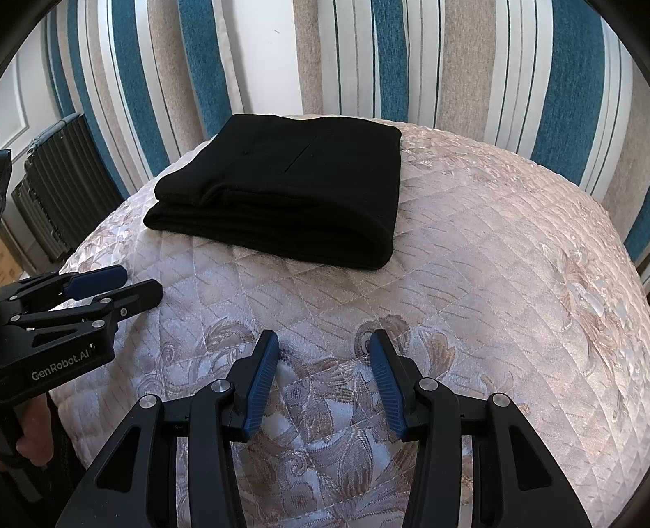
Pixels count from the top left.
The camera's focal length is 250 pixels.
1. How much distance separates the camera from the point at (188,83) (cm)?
45.4 cm
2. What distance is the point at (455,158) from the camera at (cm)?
24.2 cm
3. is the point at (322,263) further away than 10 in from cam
no
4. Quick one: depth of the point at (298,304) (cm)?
13.2 cm
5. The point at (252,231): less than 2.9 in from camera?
no
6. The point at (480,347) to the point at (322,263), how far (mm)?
100 mm
